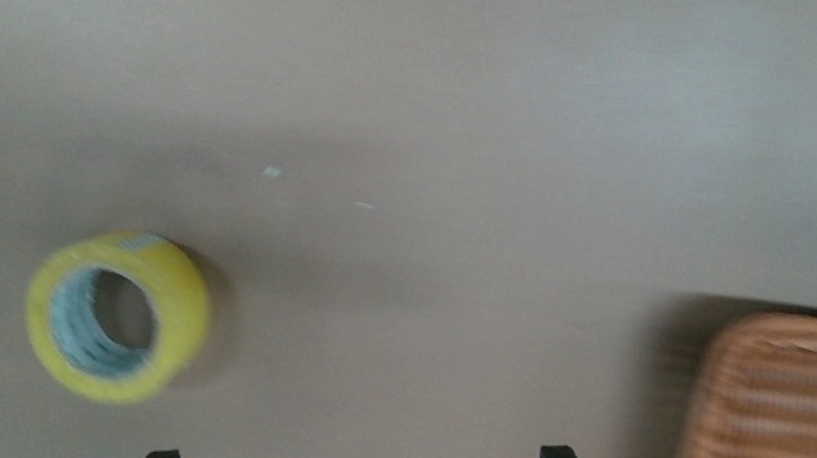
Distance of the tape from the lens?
About 40 cm
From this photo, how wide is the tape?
About 11 cm
